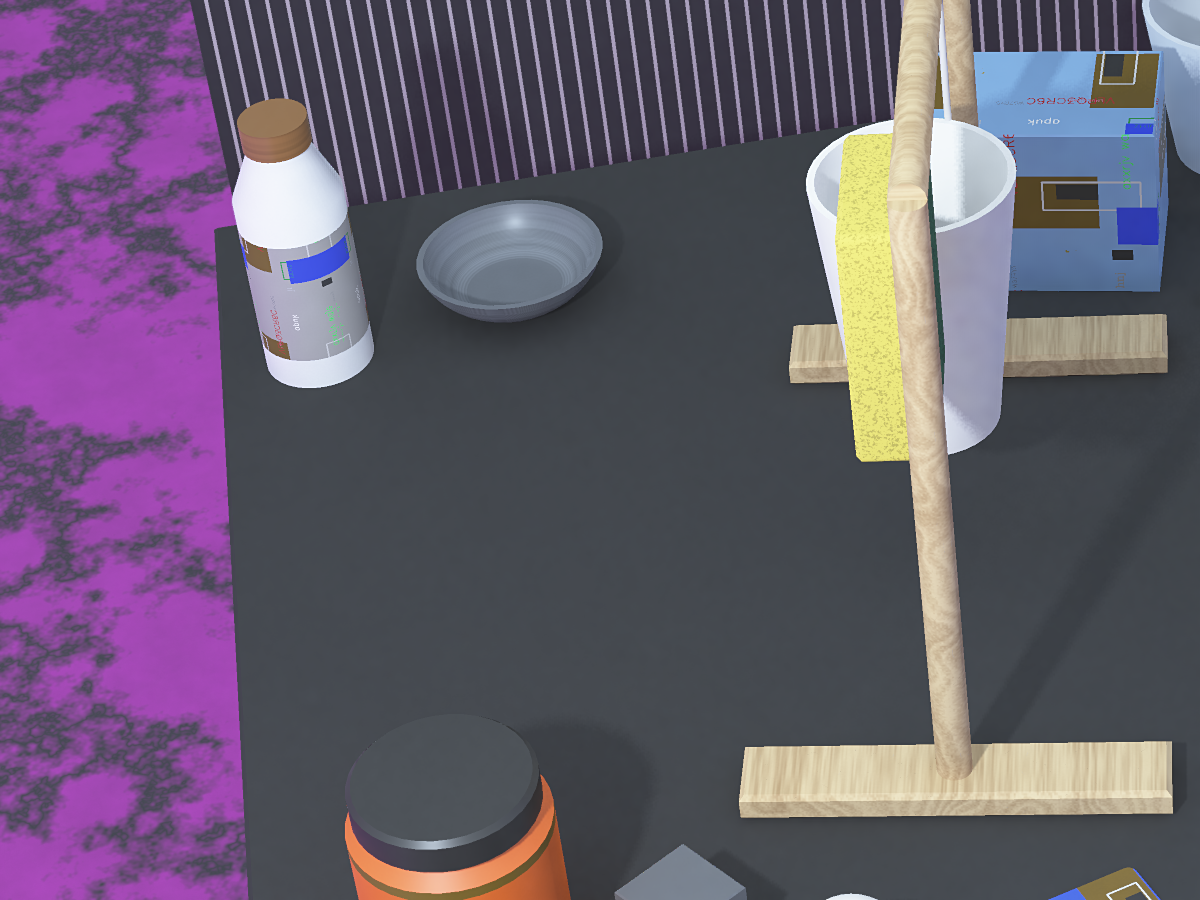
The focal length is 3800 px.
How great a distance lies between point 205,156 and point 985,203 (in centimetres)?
203.3

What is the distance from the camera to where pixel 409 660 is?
1.519 m

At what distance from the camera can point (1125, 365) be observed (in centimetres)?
160.4

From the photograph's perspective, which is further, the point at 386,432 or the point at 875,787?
the point at 386,432

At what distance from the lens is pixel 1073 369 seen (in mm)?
1608

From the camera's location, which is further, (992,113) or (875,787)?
(992,113)

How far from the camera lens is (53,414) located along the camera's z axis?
3.152m

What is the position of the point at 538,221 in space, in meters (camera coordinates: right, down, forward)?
(-0.028, -0.104, 1.725)

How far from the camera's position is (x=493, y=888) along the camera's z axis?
130.8cm

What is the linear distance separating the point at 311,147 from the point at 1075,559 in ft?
1.220

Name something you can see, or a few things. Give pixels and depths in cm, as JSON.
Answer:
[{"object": "jar", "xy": [453, 815], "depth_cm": 130.5}, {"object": "bowl", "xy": [510, 259], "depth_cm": 172.3}]

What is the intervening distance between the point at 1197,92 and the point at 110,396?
5.355ft

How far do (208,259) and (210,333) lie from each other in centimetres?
11.1

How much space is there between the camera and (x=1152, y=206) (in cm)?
162.4

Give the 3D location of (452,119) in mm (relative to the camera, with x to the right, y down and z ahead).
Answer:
(-80, -179, 2062)

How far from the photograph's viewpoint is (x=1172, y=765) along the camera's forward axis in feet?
4.658

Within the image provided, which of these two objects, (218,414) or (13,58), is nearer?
(218,414)

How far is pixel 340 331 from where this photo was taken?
1657 millimetres
